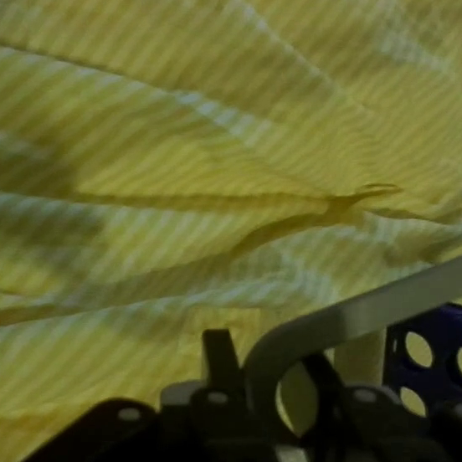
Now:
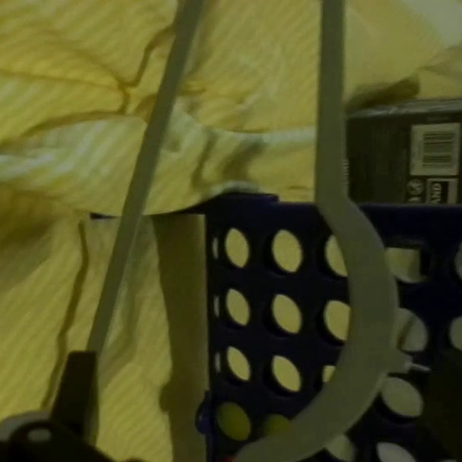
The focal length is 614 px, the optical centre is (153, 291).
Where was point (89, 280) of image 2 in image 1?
hidden
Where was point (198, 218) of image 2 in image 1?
hidden
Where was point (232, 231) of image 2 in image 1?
[413, 335]
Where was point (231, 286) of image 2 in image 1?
[406, 386]
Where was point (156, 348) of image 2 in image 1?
hidden
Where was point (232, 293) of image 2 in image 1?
[407, 391]
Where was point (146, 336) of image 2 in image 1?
hidden
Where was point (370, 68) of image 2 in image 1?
out of view
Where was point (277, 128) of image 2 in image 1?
out of view
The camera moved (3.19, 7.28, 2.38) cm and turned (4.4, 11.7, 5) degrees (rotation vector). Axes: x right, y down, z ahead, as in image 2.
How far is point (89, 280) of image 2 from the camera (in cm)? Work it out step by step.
In image 1: hidden, so can't triangulate
Estimated depth ≈ 32.3 cm
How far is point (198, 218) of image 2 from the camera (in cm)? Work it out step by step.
In image 1: hidden, so can't triangulate
Estimated depth ≈ 35.6 cm
